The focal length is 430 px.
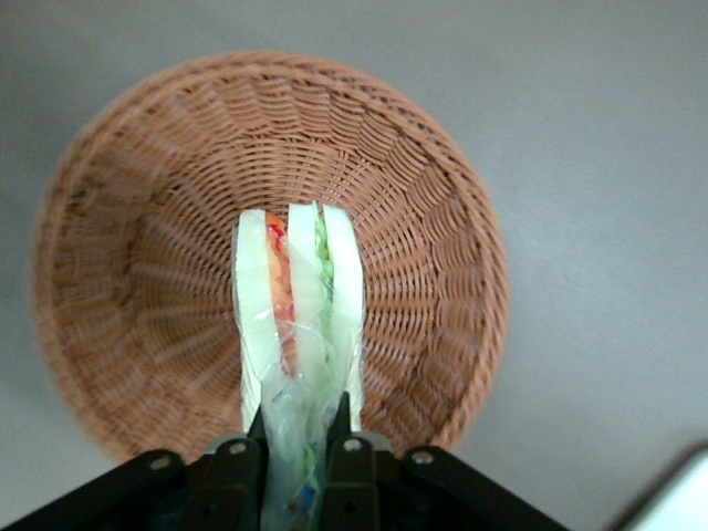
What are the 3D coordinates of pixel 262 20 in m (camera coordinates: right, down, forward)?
(-0.062, -0.166, 0.283)

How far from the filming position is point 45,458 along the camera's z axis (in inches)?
13.54

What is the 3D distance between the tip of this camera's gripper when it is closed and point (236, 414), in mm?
177

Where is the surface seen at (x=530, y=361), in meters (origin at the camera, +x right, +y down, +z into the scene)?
(0.130, 0.067, 0.319)

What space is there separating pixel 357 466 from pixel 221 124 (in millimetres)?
232

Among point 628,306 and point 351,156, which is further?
point 628,306

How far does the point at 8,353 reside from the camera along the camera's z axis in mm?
328

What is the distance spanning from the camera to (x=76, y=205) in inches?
10.14

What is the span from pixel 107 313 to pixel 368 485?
263 millimetres

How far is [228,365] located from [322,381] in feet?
0.593

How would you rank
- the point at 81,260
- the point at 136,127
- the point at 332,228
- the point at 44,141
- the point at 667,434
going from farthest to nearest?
the point at 667,434 → the point at 44,141 → the point at 81,260 → the point at 136,127 → the point at 332,228

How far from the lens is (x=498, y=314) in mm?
258

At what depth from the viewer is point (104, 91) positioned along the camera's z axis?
0.293m

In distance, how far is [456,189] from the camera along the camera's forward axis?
0.816 ft

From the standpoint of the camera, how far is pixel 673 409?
323mm

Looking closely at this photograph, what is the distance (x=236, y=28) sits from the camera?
11.17 inches

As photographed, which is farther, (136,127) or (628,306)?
(628,306)

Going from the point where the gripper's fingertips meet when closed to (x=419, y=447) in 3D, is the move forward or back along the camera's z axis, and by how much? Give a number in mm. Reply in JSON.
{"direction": "back", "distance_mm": 48}

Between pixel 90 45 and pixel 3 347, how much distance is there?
233 mm

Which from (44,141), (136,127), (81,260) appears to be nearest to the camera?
(136,127)

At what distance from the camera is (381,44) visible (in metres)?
0.283

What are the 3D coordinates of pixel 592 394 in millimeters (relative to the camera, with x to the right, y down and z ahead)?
(178, 93, 323)

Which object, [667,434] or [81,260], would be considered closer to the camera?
[81,260]

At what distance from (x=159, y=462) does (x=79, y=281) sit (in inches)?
8.42

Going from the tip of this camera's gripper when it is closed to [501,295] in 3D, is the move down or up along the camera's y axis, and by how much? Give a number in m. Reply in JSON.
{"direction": "up", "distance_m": 0.038}

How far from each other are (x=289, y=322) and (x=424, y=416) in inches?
6.53

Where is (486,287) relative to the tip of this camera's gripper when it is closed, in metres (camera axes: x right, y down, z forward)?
(0.089, -0.043, 0.092)
